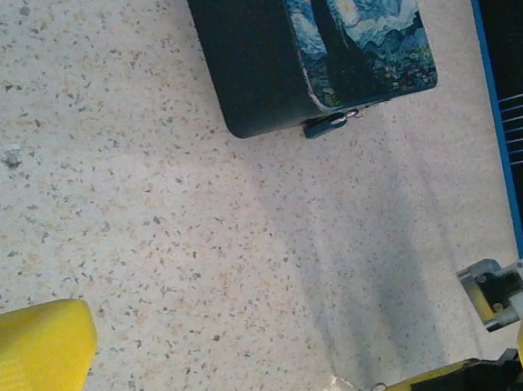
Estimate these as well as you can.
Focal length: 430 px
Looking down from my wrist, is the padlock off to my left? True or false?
false
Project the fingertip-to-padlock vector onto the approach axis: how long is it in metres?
~0.230 m
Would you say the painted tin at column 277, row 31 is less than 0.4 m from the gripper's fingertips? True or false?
true
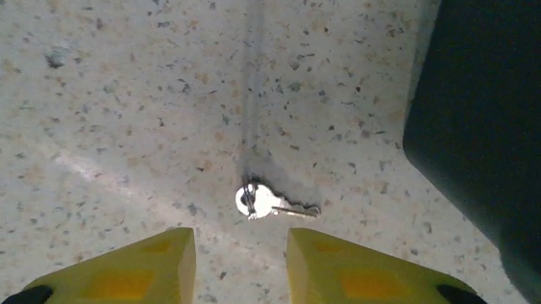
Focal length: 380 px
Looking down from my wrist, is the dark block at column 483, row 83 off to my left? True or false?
false
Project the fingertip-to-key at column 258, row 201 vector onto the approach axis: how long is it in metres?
~0.039 m
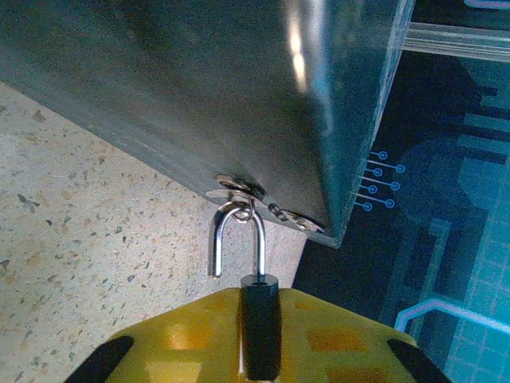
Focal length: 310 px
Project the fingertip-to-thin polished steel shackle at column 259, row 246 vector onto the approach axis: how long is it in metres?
~0.010 m
